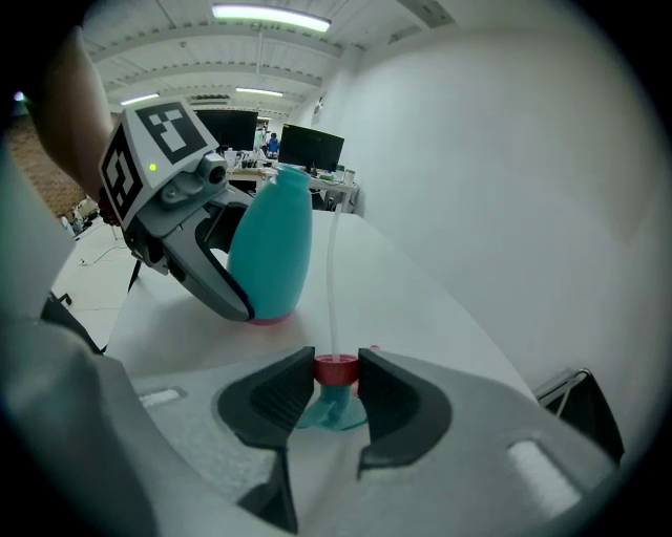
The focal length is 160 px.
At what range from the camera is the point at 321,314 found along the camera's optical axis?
21.9 centimetres

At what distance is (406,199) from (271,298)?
126.9cm

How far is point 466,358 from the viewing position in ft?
0.653

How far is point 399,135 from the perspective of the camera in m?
1.036

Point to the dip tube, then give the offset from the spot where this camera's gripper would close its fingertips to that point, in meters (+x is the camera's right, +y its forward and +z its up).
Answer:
(331, 284), offset (-0.004, 0.150, 0.026)

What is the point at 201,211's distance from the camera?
0.104 m

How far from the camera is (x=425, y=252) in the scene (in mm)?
1022

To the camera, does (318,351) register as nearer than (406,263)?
Yes

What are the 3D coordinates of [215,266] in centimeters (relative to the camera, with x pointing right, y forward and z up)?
(-8.9, 9.9, 0.1)

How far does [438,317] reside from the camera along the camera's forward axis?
0.873ft

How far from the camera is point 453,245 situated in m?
0.843

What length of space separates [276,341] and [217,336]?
7.1cm

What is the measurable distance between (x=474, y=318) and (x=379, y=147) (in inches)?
61.57

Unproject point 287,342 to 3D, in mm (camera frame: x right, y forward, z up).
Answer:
(-60, 172, -88)

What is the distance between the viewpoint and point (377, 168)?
1312 millimetres

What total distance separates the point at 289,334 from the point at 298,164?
152.1 centimetres

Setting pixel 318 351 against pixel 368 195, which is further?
pixel 368 195

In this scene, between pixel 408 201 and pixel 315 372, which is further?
pixel 408 201
